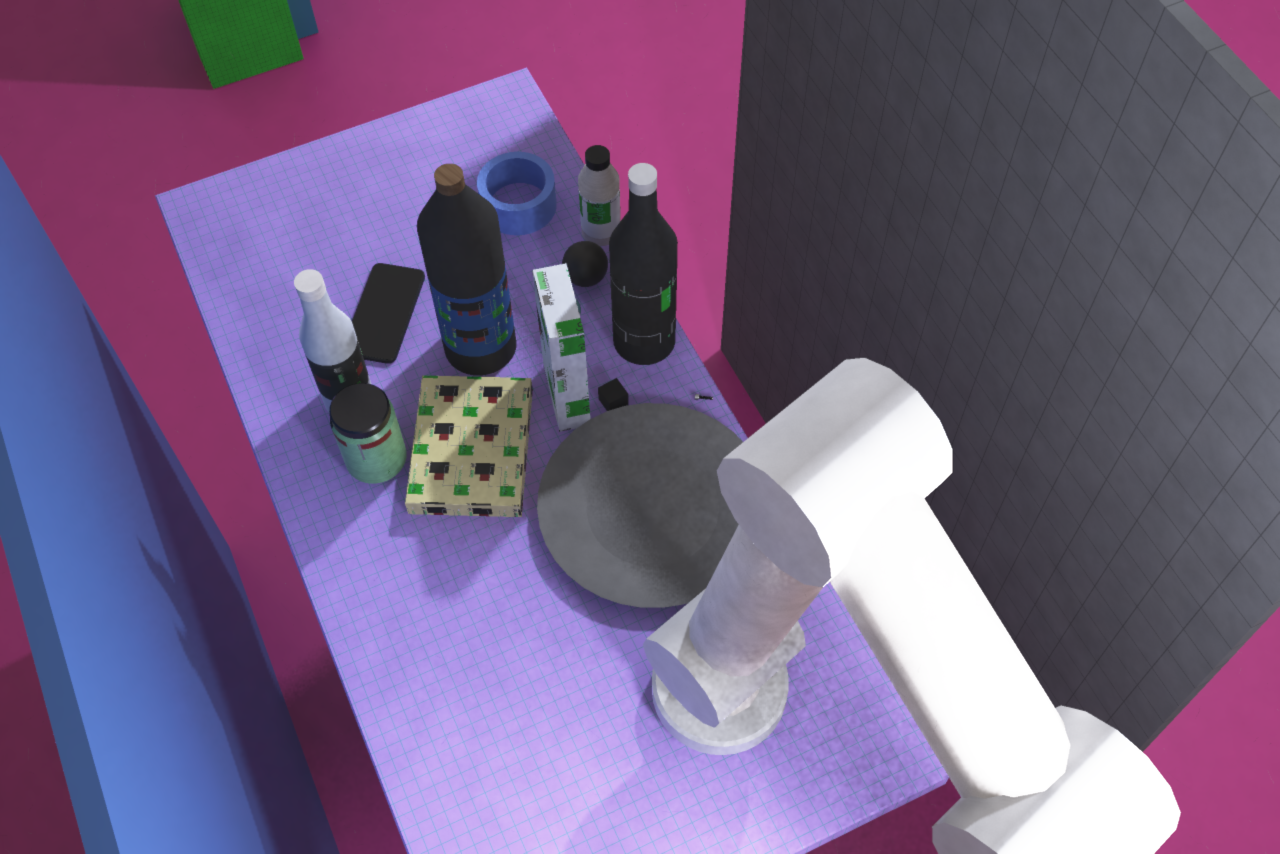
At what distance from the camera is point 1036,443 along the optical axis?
174.9 cm

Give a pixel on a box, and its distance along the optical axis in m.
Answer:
(562,346), 1.505 m

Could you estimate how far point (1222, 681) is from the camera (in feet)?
8.094

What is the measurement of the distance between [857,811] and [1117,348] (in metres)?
0.557

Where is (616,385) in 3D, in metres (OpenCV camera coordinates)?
(-0.028, -0.049, 1.654)

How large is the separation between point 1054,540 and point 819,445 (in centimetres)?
99.4

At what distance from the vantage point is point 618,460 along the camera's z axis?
5.338 feet

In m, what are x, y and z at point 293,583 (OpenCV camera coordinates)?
(-0.632, 0.286, 2.578)

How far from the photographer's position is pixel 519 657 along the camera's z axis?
1.509m

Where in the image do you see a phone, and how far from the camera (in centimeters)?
[386, 310], 173.4 centimeters

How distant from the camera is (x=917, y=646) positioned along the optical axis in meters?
0.908

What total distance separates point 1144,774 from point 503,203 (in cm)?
111.8

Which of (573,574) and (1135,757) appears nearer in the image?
(1135,757)

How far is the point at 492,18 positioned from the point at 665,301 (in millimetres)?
1939

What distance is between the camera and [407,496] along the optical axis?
157.9 centimetres

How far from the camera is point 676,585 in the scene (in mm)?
1537

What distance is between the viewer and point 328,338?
60.37 inches

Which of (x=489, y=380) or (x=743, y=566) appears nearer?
(x=743, y=566)
